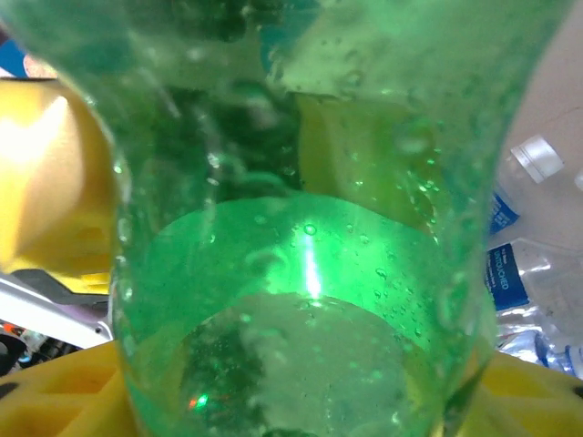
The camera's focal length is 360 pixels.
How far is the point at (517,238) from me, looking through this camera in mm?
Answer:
271
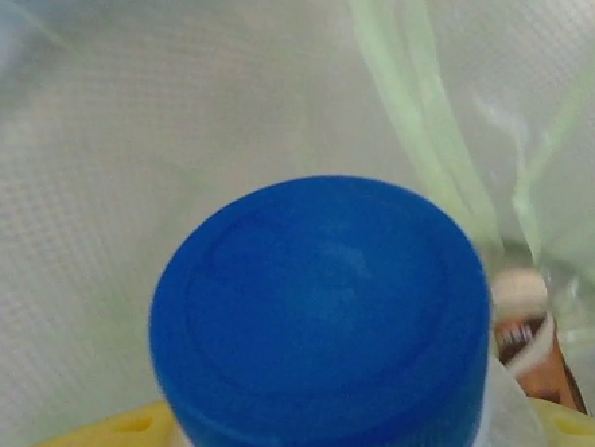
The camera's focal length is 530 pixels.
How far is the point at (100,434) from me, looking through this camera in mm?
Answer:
79
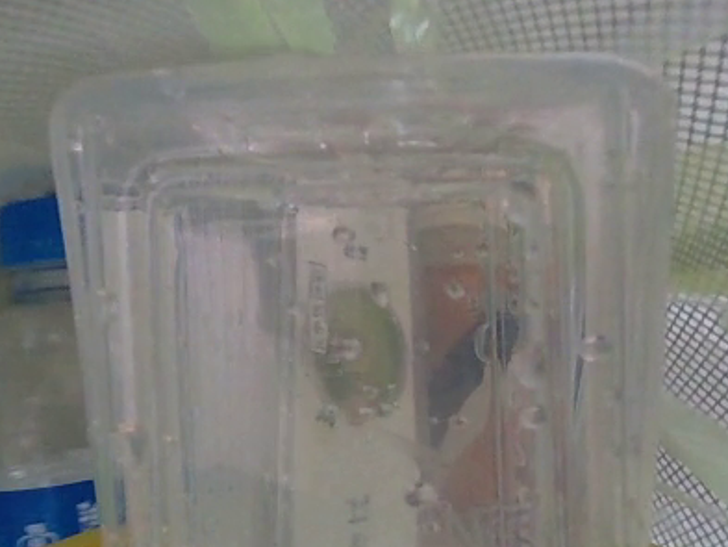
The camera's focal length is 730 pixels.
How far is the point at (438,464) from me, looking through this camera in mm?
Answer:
73
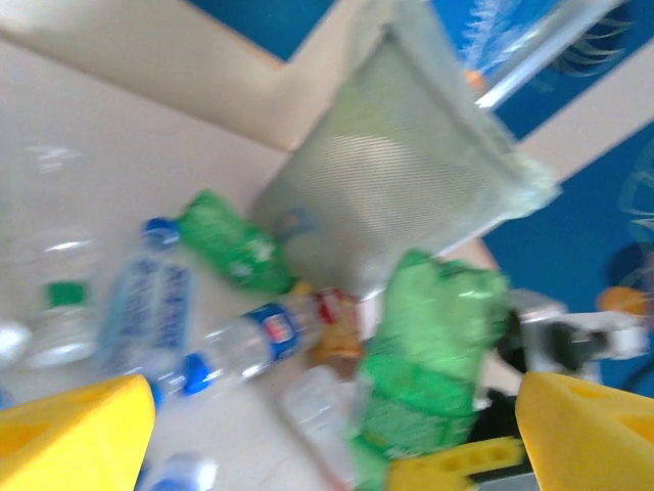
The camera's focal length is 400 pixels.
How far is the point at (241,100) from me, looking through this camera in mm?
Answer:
630
